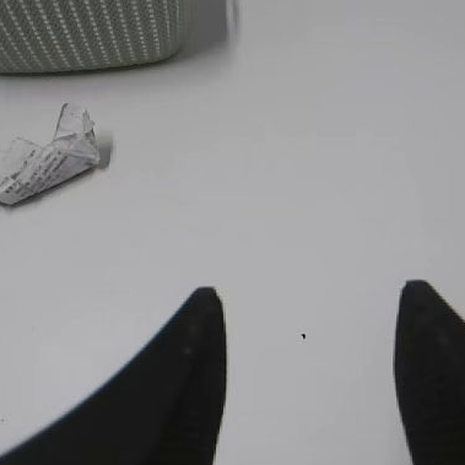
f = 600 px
If the goal is to move the gripper toward the basket seen at (65, 1), is the correct sideways direction left or right?
Left

State whether the gripper appears to the left or right of the waste paper seen at (44, 157) in the photo.
Right

As seen in the frame, should the waste paper seen at (44, 157) be carried up or down to reach the basket seen at (65, 1)?
Up

